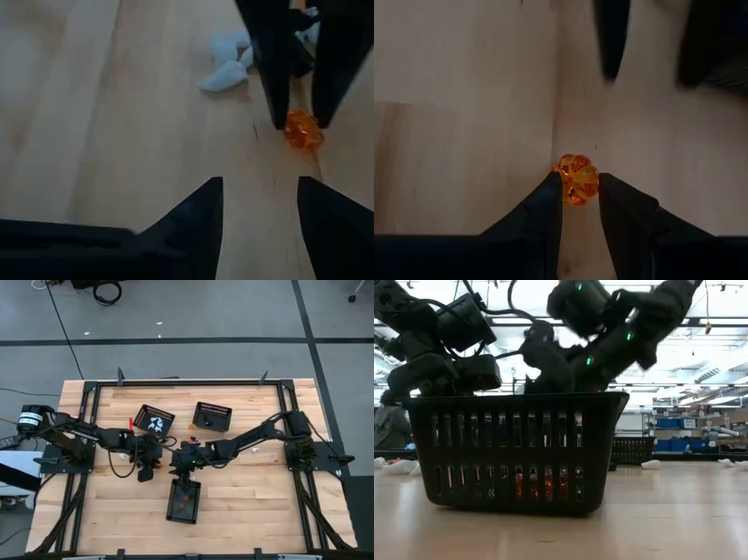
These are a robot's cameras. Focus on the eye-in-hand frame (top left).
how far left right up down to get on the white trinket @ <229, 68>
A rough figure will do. 1 centimeter to the left and 3 centimeters up.
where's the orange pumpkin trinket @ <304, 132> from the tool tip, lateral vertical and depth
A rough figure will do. 3 centimeters to the right, 1 centimeter up and 4 centimeters forward.
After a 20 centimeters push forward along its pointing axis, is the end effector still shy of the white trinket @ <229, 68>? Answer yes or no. No.
